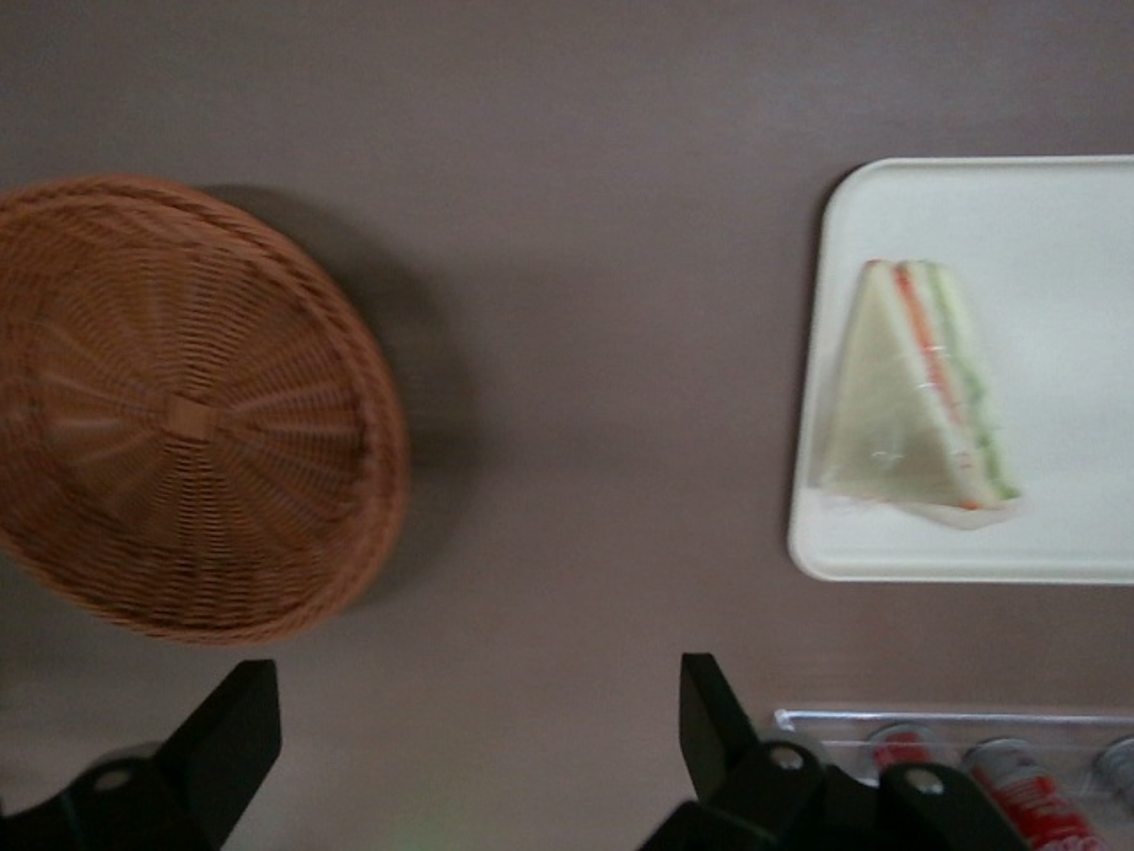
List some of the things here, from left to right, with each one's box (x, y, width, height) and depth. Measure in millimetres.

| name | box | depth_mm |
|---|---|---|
| brown wicker basket | [0, 176, 409, 468] | 445 |
| white tray | [788, 156, 346, 427] | 392 |
| wrapped sandwich | [822, 261, 199, 266] | 423 |
| red soda can | [868, 722, 76, 51] | 509 |
| red soda can | [964, 739, 142, 112] | 471 |

